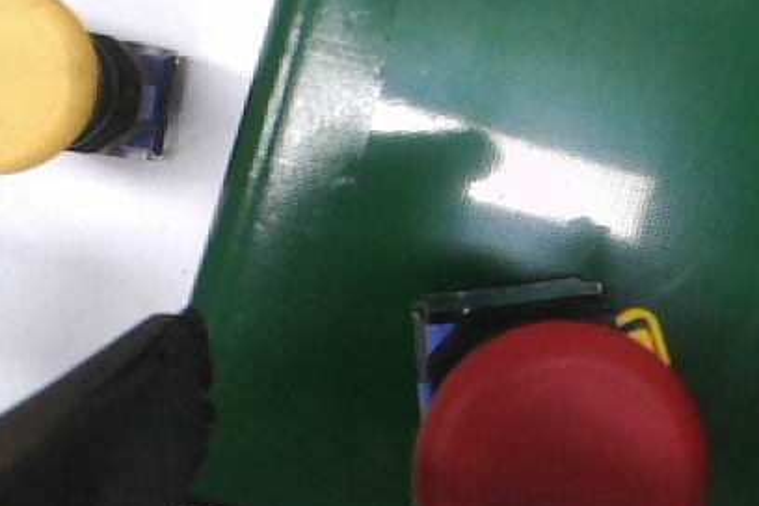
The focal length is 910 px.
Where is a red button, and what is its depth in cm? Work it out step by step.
Position in the image: (559, 466)
Edges: (413, 472), (707, 472)
Apparent size = 707 − 413 = 294 px
Real size ≈ 4.1 cm
Depth = focal length × real size ÷ apparent size = 910 × 4.1 ÷ 294 = 12.7 cm
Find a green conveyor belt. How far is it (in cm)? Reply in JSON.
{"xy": [678, 112], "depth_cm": 19.2}
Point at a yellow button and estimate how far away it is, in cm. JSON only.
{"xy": [0, 75], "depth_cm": 17.7}
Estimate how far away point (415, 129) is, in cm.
18.8
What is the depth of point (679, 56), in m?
0.19
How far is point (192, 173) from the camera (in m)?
0.25
